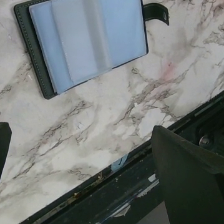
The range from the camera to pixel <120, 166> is 0.395 m.
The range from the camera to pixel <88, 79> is 0.289 m.
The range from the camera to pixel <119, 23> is 0.289 m.
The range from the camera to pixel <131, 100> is 0.357 m.
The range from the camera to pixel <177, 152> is 0.109 m.
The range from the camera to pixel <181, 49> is 0.386 m.
